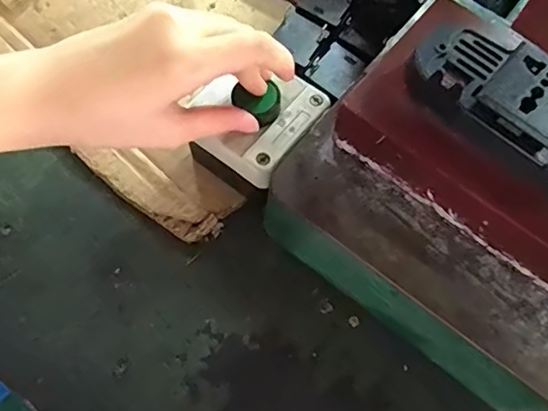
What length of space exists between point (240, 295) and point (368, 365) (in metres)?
0.090

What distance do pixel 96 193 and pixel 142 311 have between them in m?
0.088

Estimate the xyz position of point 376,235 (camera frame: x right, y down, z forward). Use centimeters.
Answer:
(5.4, 1.6, 26.7)

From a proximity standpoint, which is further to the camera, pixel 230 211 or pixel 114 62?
pixel 230 211

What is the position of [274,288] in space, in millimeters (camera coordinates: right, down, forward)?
(0, 53, 321)

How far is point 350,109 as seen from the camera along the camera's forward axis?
252 millimetres

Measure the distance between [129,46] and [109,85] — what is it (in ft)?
0.062

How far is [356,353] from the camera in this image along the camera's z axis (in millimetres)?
310

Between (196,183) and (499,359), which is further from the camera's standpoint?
(196,183)

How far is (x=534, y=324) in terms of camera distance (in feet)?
0.830

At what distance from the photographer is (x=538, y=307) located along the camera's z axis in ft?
0.842

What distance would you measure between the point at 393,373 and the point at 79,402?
18.7 centimetres

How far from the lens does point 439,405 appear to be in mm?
301

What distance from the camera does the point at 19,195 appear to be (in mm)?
336

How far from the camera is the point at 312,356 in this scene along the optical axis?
0.308 meters

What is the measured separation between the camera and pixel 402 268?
0.260 m

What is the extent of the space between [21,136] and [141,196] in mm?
104

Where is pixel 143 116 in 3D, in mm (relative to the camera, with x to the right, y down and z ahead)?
(-61, -41, 237)

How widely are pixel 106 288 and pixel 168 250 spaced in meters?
0.044

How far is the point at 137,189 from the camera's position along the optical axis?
0.337 meters

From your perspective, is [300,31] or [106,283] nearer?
[106,283]

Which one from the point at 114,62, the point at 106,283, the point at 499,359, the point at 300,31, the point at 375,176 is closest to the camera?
the point at 114,62

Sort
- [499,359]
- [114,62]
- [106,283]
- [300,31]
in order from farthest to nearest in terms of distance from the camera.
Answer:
1. [300,31]
2. [106,283]
3. [499,359]
4. [114,62]
